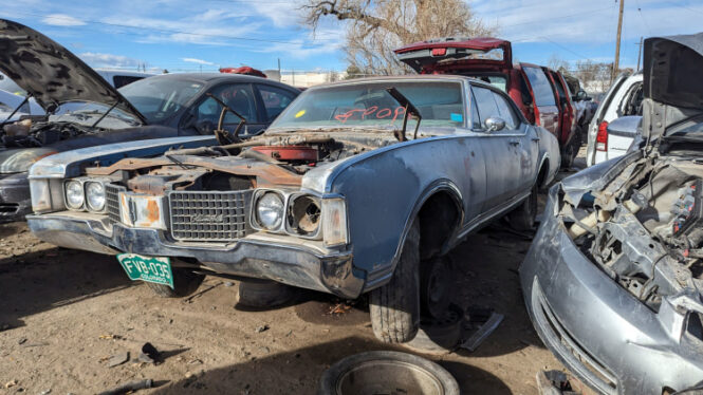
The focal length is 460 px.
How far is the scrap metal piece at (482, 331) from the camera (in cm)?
292.0
